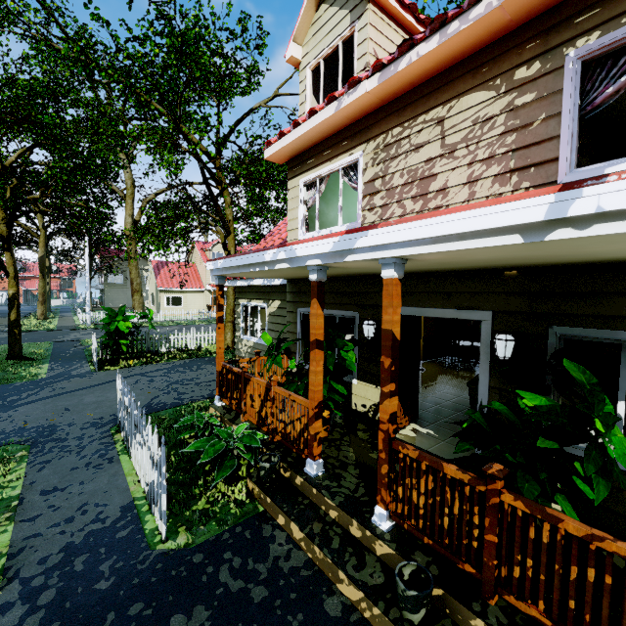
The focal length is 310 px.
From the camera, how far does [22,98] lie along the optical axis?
10289 millimetres

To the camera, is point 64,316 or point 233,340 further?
point 64,316

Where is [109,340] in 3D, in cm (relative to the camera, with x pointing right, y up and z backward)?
(-774, -106, -1188)

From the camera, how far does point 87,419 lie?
7.11 meters

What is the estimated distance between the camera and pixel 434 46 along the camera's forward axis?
4141 mm

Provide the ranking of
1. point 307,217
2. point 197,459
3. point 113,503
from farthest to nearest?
point 307,217, point 197,459, point 113,503

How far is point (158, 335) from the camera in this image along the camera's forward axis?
47.0 ft

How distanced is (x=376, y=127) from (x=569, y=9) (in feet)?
8.91

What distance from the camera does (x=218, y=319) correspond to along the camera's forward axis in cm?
666

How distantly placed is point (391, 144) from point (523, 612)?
593 cm

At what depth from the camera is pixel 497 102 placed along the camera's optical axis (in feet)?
13.1

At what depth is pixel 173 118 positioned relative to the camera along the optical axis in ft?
30.4

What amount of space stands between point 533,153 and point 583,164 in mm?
4000

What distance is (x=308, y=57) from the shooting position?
22.9 feet

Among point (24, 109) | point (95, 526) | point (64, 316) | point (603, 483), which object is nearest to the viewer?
point (603, 483)

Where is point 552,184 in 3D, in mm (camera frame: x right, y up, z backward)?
(2737, 1472, -3582)

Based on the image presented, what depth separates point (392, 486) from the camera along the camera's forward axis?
323 centimetres

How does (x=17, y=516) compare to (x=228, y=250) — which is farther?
(x=228, y=250)

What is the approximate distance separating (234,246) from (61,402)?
9147mm

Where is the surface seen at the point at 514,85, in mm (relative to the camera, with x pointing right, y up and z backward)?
(2475, 2787, -3836)

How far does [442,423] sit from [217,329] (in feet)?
16.1

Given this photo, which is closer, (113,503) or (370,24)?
(113,503)

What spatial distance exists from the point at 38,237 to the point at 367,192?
127 feet
